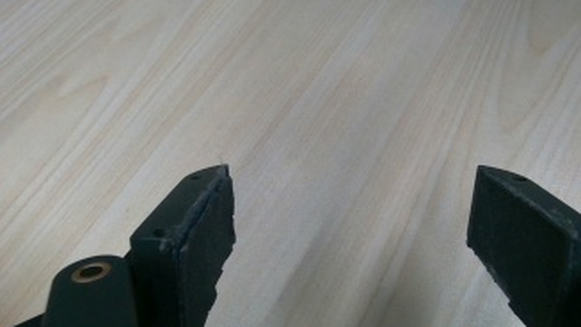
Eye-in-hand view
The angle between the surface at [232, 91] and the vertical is 90 degrees.
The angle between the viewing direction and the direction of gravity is 28 degrees.
